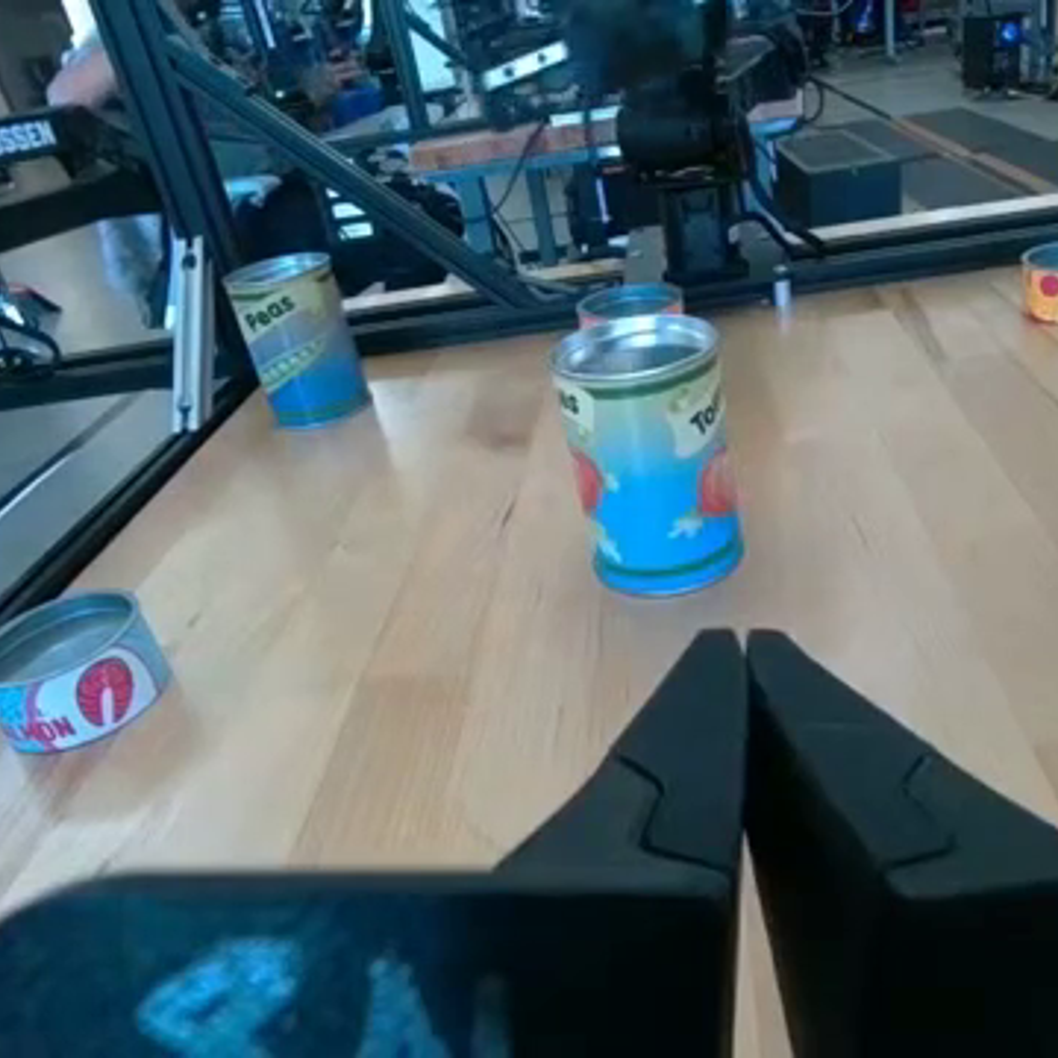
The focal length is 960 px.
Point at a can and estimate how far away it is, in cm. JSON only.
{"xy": [639, 365], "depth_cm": 36.9}
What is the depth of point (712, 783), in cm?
7.1
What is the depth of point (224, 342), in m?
0.728
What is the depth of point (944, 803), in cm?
6.7
